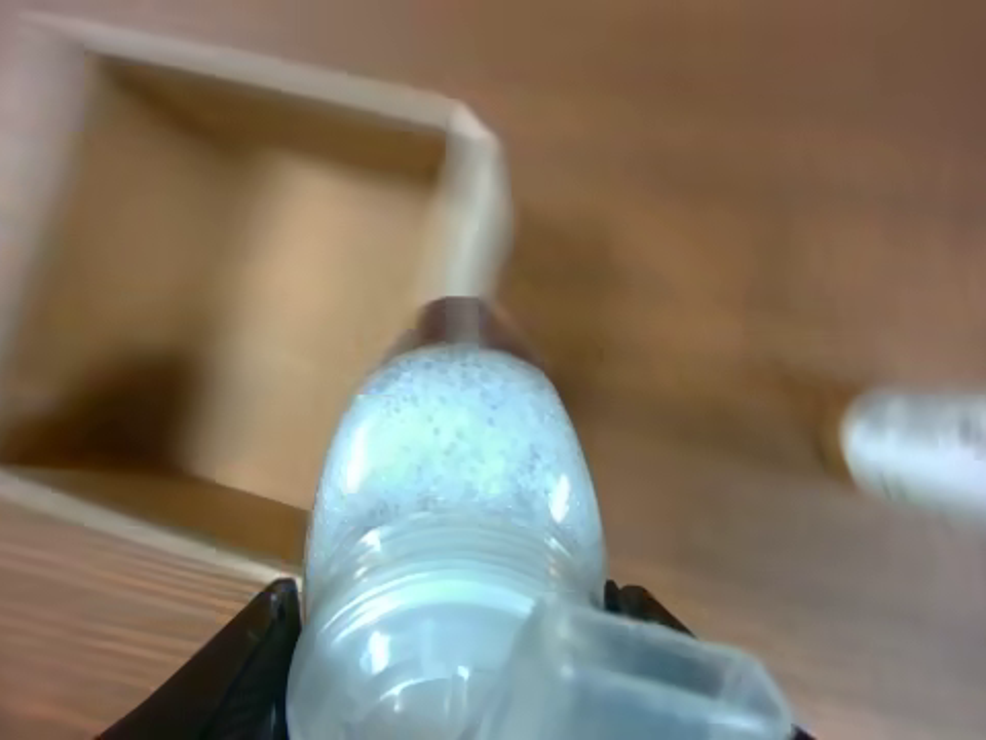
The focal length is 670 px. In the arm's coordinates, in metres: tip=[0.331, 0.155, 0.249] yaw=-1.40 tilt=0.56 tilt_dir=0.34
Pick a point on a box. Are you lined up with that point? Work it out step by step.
Box: pixel (247, 198)
Where the gripper would land: (471, 612)
Gap right in the image: about -0.158 m
Gap up in the image: about 0.164 m
Image right, in the arm's axes = (cos(yaw), sin(yaw)) = (cos(-1.40), sin(-1.40)) = (0.170, -0.985)
Image up, in the arm's axes = (-sin(yaw), cos(yaw)) = (0.985, 0.170)
Move = gap right * image right + gap up * image up = -0.158 * (0.170, -0.985) + 0.164 * (0.985, 0.170) = (0.135, 0.184) m
New position = tip + move = (0.331, 0.155) + (0.135, 0.184) = (0.466, 0.339) m
Distance to move = sqrt(0.135^2 + 0.184^2) = 0.228 m
Lined up (within 0.02 m)? 0.228 >= 0.02, so no
